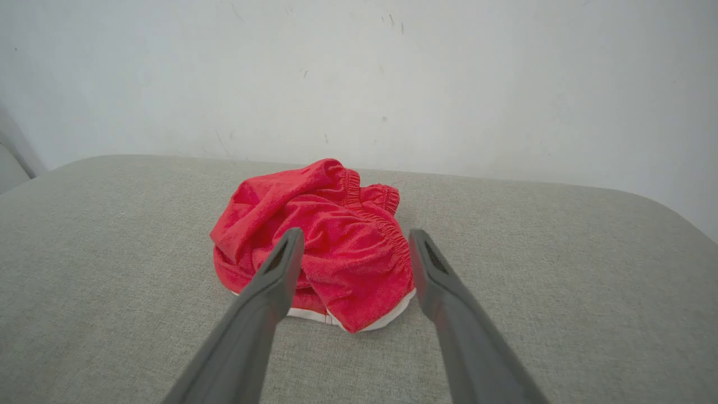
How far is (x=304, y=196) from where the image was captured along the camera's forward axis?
22.9 cm

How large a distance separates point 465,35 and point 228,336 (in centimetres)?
53.5

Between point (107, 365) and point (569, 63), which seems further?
point (569, 63)

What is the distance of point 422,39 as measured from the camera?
45.1 cm

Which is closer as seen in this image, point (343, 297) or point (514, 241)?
point (343, 297)

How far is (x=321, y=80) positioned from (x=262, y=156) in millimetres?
235

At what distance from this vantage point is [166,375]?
0.587 ft

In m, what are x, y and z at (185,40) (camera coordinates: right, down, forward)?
(-0.345, -0.362, 0.532)

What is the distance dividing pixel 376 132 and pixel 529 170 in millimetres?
316

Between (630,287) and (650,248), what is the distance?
87mm

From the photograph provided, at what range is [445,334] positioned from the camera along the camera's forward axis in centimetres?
7.3

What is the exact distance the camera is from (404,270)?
0.200 metres

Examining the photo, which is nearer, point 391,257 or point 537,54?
point 391,257

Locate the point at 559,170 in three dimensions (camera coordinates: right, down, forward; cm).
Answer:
(39.1, -10.0, 52.6)

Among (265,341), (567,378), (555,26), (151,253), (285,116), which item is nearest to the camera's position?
(265,341)

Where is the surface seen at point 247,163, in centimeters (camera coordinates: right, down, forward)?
(-19.4, -10.2, 47.5)

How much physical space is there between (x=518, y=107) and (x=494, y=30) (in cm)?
13.4

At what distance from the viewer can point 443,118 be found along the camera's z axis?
0.518 meters

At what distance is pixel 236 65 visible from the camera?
0.542 meters

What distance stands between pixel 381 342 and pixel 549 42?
51.3cm

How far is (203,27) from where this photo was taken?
1.677 feet

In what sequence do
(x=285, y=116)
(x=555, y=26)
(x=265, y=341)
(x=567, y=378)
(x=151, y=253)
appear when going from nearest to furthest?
1. (x=265, y=341)
2. (x=567, y=378)
3. (x=151, y=253)
4. (x=555, y=26)
5. (x=285, y=116)

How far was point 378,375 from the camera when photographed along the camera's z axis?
17.6 centimetres
